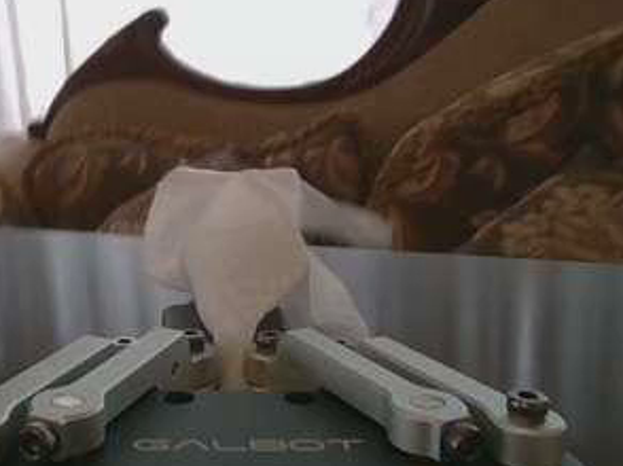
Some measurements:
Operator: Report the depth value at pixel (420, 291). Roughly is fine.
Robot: 47 cm
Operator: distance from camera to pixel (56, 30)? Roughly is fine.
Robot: 244 cm
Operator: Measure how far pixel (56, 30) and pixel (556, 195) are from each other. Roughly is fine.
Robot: 170 cm
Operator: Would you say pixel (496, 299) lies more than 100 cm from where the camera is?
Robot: no
